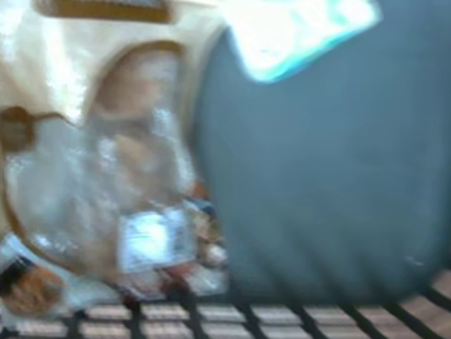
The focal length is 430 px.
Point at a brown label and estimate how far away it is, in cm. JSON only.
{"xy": [133, 5], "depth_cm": 21.5}
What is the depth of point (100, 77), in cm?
22.3
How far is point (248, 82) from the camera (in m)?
0.281
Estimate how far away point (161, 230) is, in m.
0.269
